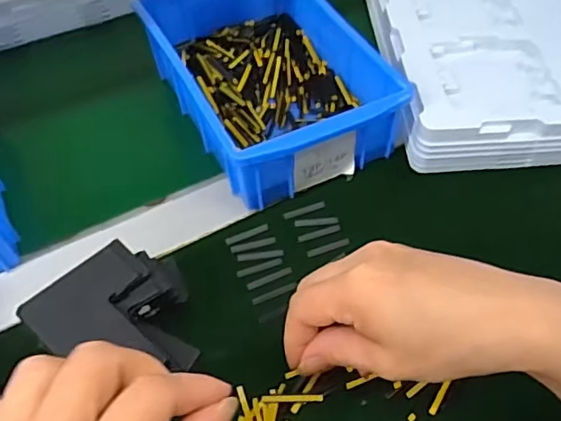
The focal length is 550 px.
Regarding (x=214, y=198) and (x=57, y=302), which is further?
(x=214, y=198)

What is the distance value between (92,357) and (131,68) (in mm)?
395

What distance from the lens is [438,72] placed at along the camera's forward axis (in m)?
0.420

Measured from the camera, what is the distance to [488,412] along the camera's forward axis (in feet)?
0.944

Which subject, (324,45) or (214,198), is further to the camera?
(324,45)

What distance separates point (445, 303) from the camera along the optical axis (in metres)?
0.231

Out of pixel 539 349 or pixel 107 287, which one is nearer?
pixel 539 349

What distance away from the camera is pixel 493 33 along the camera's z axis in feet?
1.488

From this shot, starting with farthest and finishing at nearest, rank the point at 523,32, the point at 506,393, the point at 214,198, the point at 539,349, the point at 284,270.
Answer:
the point at 523,32, the point at 214,198, the point at 284,270, the point at 506,393, the point at 539,349

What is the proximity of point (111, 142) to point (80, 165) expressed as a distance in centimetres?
3.5

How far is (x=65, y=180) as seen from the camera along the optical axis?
54.5 cm

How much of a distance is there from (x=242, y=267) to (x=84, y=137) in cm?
26.1

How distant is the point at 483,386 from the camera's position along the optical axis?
0.295 metres

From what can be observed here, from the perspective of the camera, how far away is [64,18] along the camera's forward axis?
1.734ft

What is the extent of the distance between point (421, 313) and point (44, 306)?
0.613 ft

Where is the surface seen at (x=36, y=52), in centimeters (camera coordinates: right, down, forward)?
(-21.4, -14.1, 53.6)

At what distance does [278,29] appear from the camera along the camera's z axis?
1.621 feet

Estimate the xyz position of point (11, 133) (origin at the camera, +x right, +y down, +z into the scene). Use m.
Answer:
(-0.226, -0.064, 0.512)

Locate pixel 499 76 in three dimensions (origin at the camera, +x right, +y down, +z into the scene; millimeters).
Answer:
(175, -107, 427)

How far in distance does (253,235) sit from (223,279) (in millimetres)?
39

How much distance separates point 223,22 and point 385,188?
8.17 inches

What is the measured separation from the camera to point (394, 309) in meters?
0.238

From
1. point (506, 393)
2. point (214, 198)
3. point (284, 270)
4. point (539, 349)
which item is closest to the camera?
point (539, 349)
